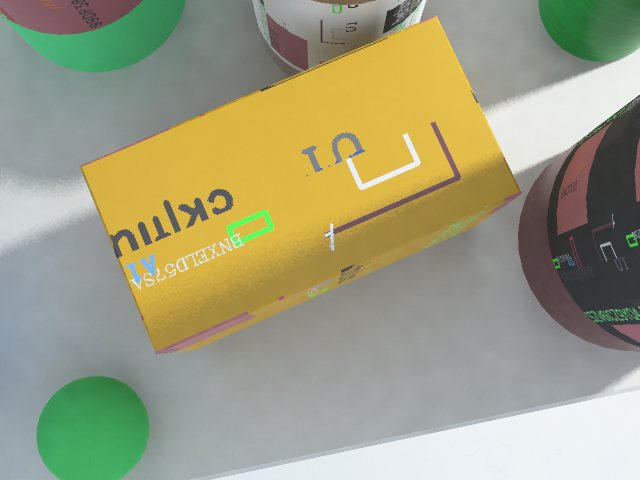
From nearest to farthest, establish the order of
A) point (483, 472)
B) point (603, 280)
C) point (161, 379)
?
point (603, 280) < point (161, 379) < point (483, 472)

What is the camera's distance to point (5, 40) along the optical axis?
0.319 meters

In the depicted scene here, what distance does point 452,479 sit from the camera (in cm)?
107.6

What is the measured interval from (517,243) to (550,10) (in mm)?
95

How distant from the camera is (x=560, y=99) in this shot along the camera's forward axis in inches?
12.41

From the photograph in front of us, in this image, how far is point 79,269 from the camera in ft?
1.005

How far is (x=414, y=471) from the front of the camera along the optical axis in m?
1.077

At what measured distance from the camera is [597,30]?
11.41 inches

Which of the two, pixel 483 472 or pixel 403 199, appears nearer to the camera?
pixel 403 199

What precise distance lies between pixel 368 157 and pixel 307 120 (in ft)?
0.074

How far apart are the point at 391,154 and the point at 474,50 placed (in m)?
0.106

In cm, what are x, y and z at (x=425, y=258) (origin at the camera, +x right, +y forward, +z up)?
(4.3, 30.7, -0.7)

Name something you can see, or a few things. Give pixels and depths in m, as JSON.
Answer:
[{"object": "box", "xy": [299, 187], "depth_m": 0.235}]

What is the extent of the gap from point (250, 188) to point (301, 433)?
11.3 cm

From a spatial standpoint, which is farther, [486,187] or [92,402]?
[92,402]

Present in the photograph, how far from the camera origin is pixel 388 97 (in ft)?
0.783

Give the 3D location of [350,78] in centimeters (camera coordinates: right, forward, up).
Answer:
(1.0, 23.9, 5.1)

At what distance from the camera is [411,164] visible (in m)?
0.236
